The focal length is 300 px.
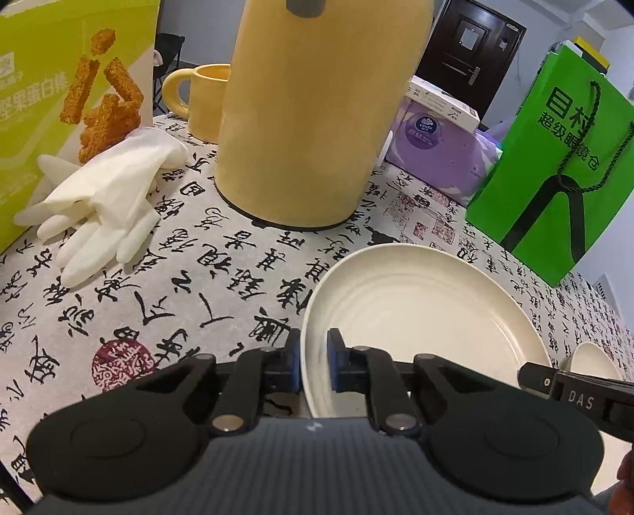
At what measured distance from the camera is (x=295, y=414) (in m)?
0.14

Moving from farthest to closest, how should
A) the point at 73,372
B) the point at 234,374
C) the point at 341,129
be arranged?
the point at 341,129 → the point at 73,372 → the point at 234,374

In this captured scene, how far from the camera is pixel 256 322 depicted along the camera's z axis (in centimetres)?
17.9

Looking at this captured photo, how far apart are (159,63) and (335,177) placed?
1997mm

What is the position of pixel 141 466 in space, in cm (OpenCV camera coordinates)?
(-3.5, 4.0, 4.1)

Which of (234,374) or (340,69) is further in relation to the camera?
(340,69)

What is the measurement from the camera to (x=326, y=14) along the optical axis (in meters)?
0.12

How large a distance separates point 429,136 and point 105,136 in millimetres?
371

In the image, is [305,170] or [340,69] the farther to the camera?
[305,170]

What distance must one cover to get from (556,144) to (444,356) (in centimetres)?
28.5

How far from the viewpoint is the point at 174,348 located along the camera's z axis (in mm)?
151

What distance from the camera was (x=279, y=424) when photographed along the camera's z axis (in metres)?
0.06

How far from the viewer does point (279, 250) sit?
0.23 meters

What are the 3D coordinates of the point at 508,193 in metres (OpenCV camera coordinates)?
(0.241, -0.088, 0.306)

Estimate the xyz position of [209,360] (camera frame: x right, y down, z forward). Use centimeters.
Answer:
(-3.8, 3.4, 9.6)

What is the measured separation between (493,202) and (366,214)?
0.598 ft

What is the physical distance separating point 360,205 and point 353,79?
0.499 ft

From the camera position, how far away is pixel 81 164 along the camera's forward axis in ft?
0.63

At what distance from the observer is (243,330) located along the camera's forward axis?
0.565 ft

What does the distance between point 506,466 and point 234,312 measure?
165mm

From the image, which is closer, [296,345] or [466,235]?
[296,345]

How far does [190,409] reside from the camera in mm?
70

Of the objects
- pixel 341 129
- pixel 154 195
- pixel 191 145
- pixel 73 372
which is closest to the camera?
pixel 73 372
